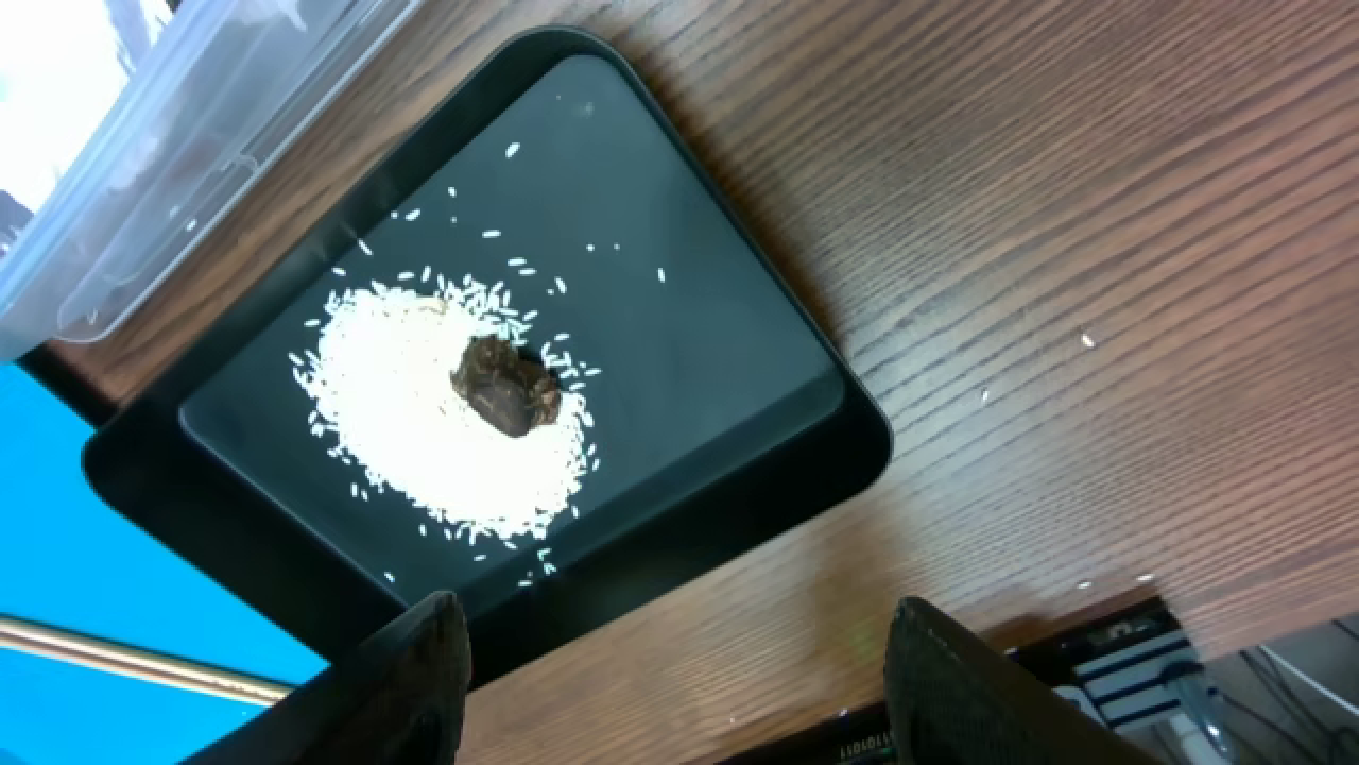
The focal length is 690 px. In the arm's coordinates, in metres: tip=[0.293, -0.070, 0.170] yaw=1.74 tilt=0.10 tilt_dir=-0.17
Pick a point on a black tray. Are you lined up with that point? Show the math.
Black tray: pixel (744, 434)
Where the gripper would land: (692, 234)
Offset right in the image ≈ 0.023 m
Offset up in the image ≈ -0.085 m
Image right, in the arm's axes = (cos(yaw), sin(yaw)) = (cos(1.74), sin(1.74)) = (-0.168, 0.986)
Image up, in the arm's axes = (-sin(yaw), cos(yaw)) = (-0.986, -0.168)
Move = offset right · image right + offset up · image up = 0.023 · (-0.168, 0.986) + (-0.085) · (-0.986, -0.168) = (0.080, 0.037) m
Target = tip + move = (0.293, -0.070) + (0.080, 0.037) = (0.373, -0.033) m
Length of the move = √(0.080² + 0.037²) = 0.088 m
Lined up (within 0.02 m)? 0.088 ≥ 0.02, so no
